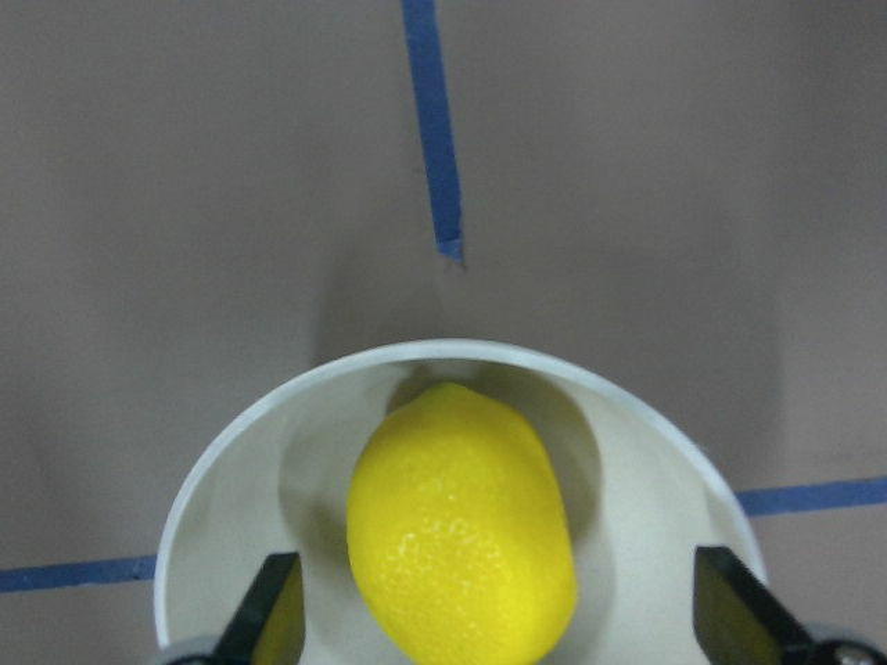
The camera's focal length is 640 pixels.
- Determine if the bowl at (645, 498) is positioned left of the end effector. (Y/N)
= N
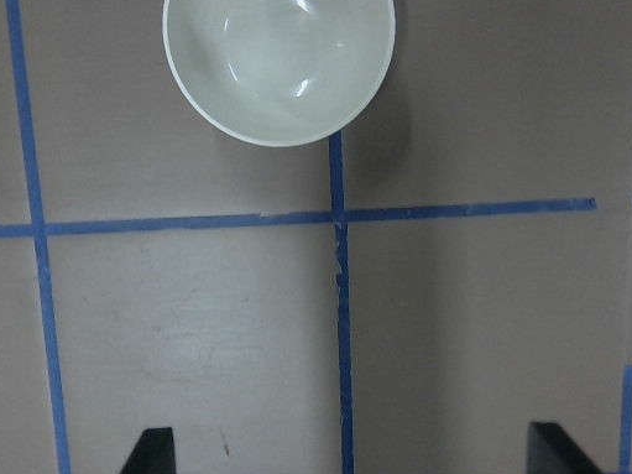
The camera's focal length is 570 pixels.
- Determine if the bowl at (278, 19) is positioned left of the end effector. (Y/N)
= Y
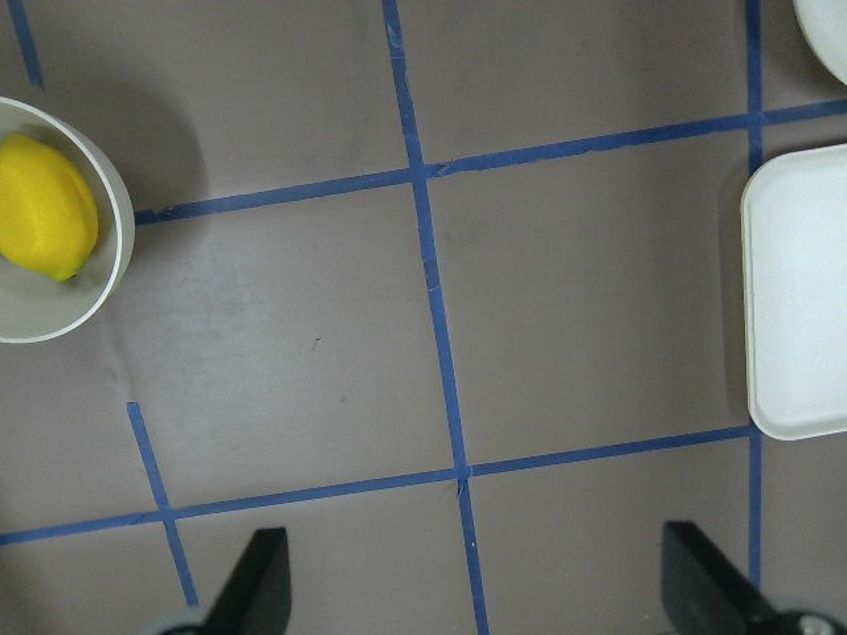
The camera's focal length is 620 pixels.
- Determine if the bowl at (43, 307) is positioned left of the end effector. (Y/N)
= Y
